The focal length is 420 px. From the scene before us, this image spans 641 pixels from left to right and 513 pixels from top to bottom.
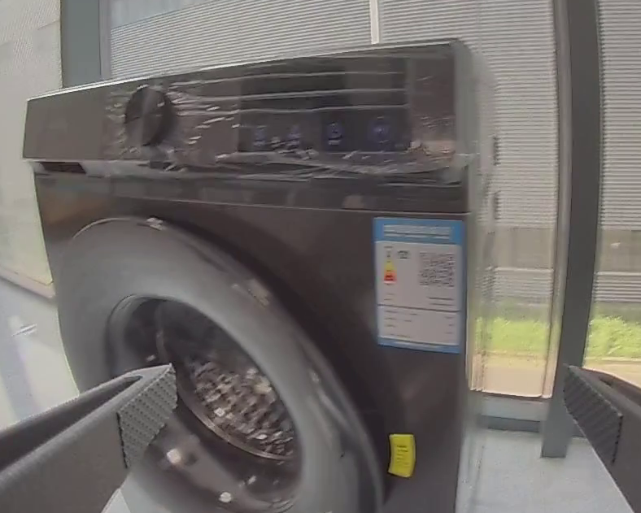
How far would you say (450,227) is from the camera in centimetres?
29.9

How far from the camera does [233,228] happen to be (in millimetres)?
388

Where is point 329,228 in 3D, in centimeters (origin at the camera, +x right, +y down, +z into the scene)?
(0.7, -2.3, 34.3)

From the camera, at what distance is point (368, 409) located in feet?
1.248

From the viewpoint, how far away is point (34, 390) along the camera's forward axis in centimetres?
124.9

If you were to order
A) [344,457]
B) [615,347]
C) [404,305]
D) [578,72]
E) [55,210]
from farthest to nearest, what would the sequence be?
[615,347] > [578,72] > [55,210] > [344,457] > [404,305]

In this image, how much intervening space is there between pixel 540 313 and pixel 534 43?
0.611 meters

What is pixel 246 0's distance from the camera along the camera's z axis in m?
1.000

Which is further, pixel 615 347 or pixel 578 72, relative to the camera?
pixel 615 347

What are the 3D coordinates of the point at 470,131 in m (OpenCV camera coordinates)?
(0.103, -0.083, 0.268)

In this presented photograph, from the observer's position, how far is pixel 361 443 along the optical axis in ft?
1.255

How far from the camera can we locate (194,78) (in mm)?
361

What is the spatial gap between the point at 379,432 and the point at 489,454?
71.4 cm

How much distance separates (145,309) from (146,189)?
19.2cm

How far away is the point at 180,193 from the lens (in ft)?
1.320

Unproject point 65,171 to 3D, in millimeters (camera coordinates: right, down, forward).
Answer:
(-328, -95, 494)

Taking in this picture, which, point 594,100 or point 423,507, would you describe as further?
point 594,100

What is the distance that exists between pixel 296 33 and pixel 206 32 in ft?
1.024

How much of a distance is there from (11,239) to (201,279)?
7.377ft

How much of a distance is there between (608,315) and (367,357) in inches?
31.43

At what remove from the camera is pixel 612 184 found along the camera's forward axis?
2.532 feet

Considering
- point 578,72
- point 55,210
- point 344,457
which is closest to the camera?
point 344,457

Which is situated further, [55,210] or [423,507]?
[55,210]
